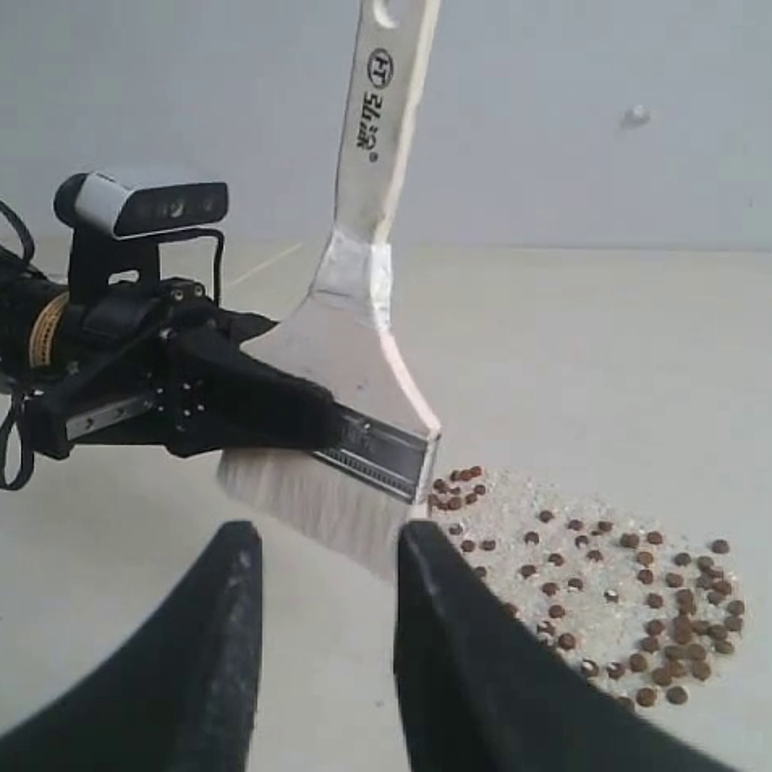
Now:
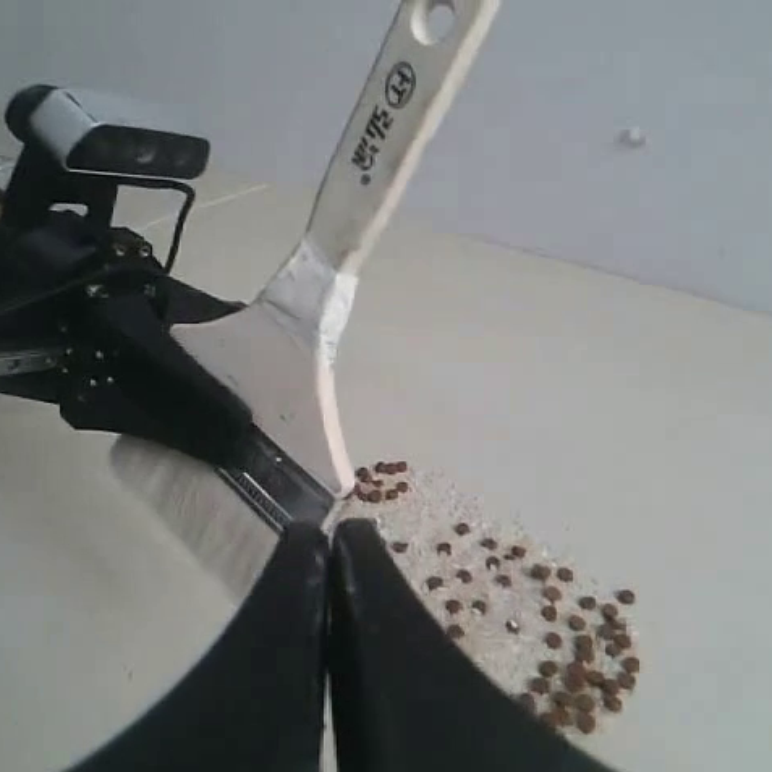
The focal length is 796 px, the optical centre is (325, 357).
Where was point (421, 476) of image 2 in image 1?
[497, 476]
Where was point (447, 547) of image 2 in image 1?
[534, 536]
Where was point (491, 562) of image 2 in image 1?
[580, 541]
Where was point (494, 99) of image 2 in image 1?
[493, 113]
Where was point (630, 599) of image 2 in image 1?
[724, 548]
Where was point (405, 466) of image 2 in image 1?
[479, 470]
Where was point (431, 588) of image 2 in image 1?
[525, 576]
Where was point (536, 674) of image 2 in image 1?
[643, 634]
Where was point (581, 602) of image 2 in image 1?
[676, 560]
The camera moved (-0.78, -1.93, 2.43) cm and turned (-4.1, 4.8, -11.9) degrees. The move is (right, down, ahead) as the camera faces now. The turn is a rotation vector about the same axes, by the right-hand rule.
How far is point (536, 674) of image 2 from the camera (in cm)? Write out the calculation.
In image 1: (643, 634)
Lens distortion: small
Without the rotation = (643, 634) rotated by (4.1, -4.8, 11.9) degrees = (508, 615)
Parallax in y = 615 - 674 = -59 px
Pixels from centre = 615 - 357 = 258 px
Depth = (focal length * move down - pixels from centre * move ahead) / parallax = (796 * (-1.93) - 258 * 2.43) / (-59) = (-1536.28 - 626.94) / (-59) = -2163.22 / (-59) = 36.7 cm
